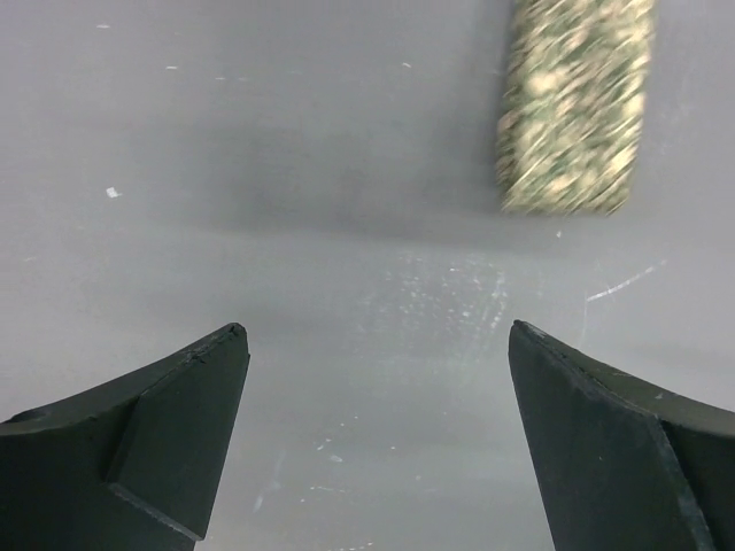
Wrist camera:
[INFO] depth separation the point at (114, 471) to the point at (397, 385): 138 millimeters
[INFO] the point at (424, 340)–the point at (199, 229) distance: 110 millimeters
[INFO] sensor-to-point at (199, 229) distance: 193 millimeters
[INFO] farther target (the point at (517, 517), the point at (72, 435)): The point at (517, 517)
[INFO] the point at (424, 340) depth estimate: 202 millimeters
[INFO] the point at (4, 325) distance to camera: 227 millimeters
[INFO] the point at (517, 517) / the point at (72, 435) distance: 238 millimeters
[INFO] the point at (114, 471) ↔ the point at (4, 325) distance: 210 millimeters
